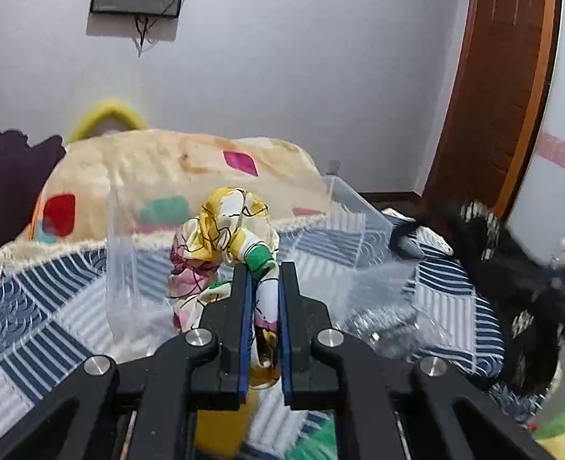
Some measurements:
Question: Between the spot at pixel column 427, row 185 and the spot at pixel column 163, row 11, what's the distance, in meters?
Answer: 2.160

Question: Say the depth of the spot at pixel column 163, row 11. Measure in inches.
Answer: 43.4

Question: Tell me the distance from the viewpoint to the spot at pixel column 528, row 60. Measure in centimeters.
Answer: 143.6

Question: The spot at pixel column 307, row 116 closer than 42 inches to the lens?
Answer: no

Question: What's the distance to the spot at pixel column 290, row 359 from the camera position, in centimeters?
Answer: 7.9

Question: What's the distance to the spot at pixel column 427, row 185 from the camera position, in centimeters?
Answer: 239.5

